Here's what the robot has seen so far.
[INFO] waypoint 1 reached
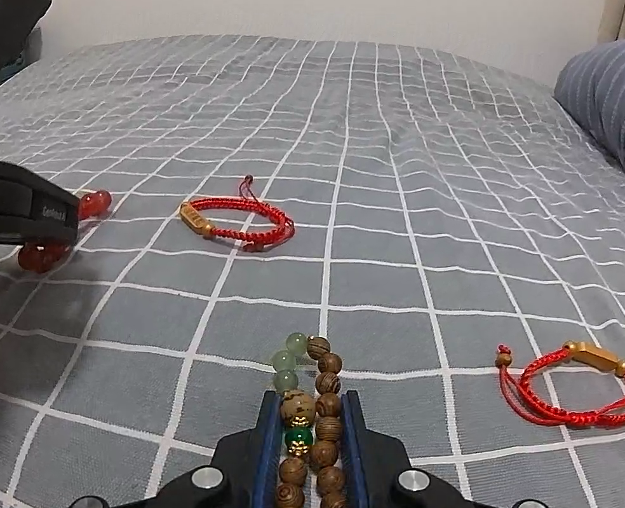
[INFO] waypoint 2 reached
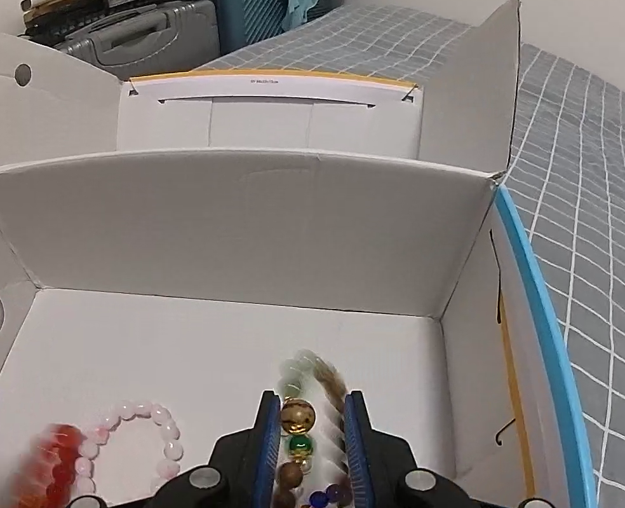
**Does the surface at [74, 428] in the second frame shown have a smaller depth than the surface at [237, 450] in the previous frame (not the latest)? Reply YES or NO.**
NO

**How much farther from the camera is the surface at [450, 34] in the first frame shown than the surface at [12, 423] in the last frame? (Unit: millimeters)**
674

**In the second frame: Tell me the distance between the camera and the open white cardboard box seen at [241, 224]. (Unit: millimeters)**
220

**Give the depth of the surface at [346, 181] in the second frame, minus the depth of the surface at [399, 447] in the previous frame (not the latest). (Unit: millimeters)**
111

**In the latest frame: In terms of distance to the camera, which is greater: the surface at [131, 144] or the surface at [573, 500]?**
surface at [131, 144]

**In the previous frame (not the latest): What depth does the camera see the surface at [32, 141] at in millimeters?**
415

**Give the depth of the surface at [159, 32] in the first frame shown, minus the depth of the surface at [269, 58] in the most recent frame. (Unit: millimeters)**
175

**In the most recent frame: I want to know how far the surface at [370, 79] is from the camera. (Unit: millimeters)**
400

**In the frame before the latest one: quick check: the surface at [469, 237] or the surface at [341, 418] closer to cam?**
surface at [341, 418]

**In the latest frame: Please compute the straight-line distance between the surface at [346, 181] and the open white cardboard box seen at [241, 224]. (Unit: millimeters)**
65

